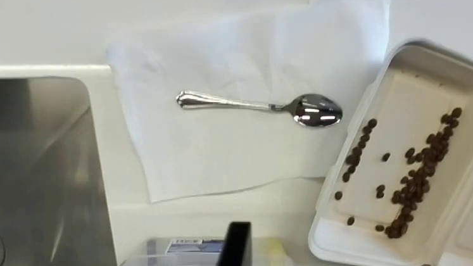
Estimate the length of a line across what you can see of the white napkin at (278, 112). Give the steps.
Real span ~ 17.7 cm
Edges: (249, 14), (298, 176)
Span in pixels = sqrt((298 - 249)**2 + (176 - 14)**2) = 169 px
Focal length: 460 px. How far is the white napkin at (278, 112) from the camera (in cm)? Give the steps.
Distance = focal length * real span / span in pixels = 460 * 17.7 / 169 = 48.2 cm
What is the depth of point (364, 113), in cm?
45.4
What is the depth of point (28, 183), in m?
0.505
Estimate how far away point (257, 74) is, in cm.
47.5
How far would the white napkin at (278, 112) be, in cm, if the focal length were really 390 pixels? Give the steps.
Distance = focal length * real span / span in pixels = 390 * 17.7 / 169 = 40.8 cm
